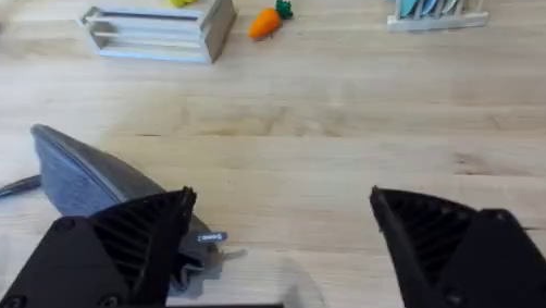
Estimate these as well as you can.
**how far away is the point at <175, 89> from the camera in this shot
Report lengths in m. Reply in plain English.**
In camera coordinates, the point at <175, 89> has a depth of 0.540 m.

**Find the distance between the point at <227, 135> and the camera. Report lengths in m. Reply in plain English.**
Measured from the camera, the point at <227, 135> is 0.487 m away.

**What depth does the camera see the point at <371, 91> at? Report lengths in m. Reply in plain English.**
In camera coordinates, the point at <371, 91> has a depth of 0.493 m.

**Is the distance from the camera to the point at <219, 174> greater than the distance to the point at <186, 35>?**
No.

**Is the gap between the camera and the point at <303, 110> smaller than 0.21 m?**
No.

